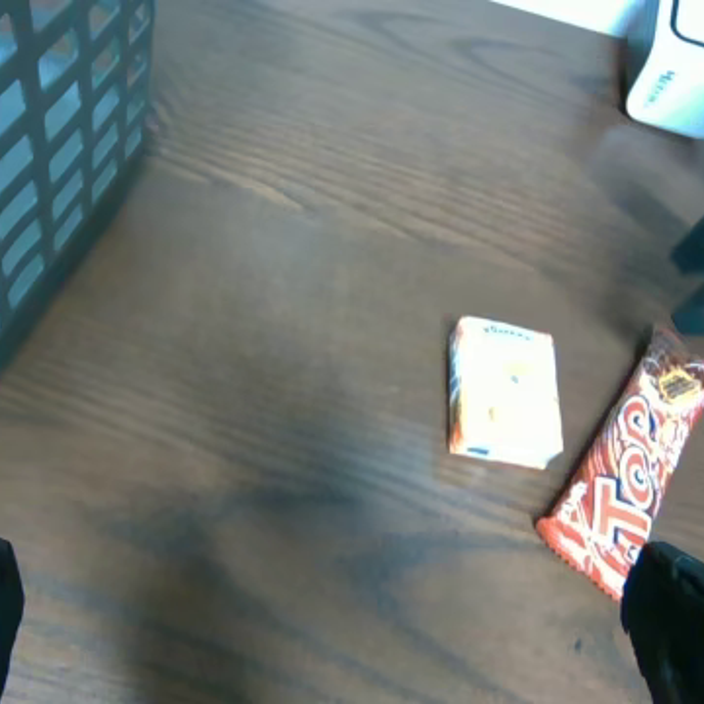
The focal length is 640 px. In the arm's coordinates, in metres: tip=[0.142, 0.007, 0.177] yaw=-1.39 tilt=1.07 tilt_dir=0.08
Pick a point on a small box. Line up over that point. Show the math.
Small box: at (503, 374)
Going straight down, the gripper lands: below the picture
Gap right in the picture ≈ 0.124 m
Gap up in the picture ≈ 0.150 m
Picture right, in the arm's axes = (cos(yaw), sin(yaw)) = (cos(-1.39), sin(-1.39)) = (0.180, -0.984)
Picture up, in the arm's axes = (-sin(yaw), cos(yaw)) = (0.984, 0.180)
Move = gap right * picture right + gap up * picture up = 0.124 * (0.180, -0.984) + 0.150 * (0.984, 0.180) = (0.170, -0.095) m
Target = tip + move = (0.142, 0.007) + (0.170, -0.095) = (0.312, -0.088) m
Length of the move = sqrt(0.170^2 + (-0.095)^2) = 0.195 m
Lined up already (within 0.02 m)? 0.195 >= 0.02, so no
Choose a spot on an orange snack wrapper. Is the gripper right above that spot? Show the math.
Orange snack wrapper: at (595, 527)
Going straight down, the gripper lands: below the picture
Gap right in the picture ≈ 0.168 m
Gap up in the picture ≈ 0.079 m
Picture right, in the arm's axes = (cos(yaw), sin(yaw)) = (cos(-1.39), sin(-1.39)) = (0.180, -0.984)
Picture up, in the arm's axes = (-sin(yaw), cos(yaw)) = (0.984, 0.180)
Move = gap right * picture right + gap up * picture up = 0.168 * (0.180, -0.984) + 0.079 * (0.984, 0.180) = (0.108, -0.151) m
Target = tip + move = (0.142, 0.007) + (0.108, -0.151) = (0.250, -0.144) m
Length of the move = sqrt(0.108^2 + (-0.151)^2) = 0.186 m
Lined up (within 0.02 m)? 0.186 >= 0.02, so no
